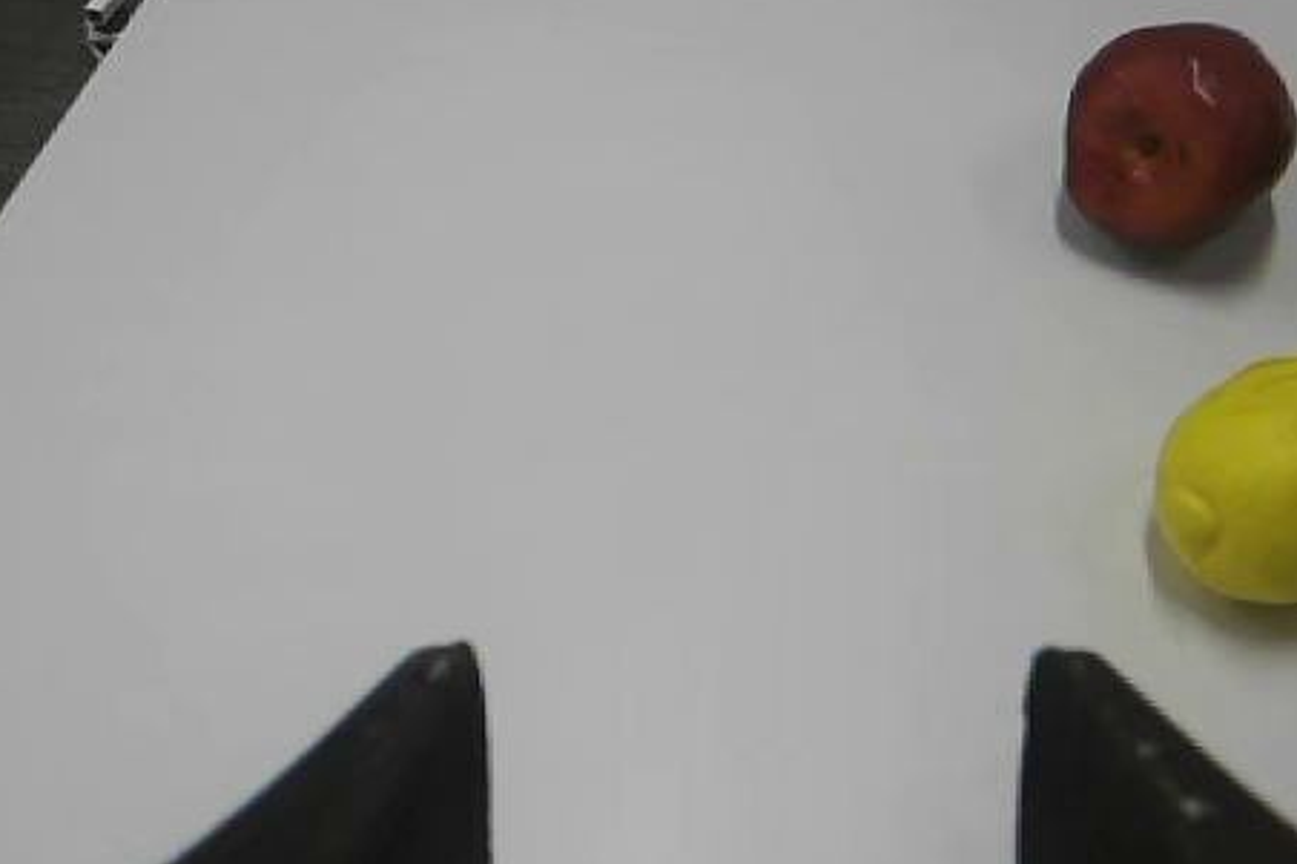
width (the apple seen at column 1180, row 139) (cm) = 6.5
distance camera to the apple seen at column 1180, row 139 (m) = 0.413
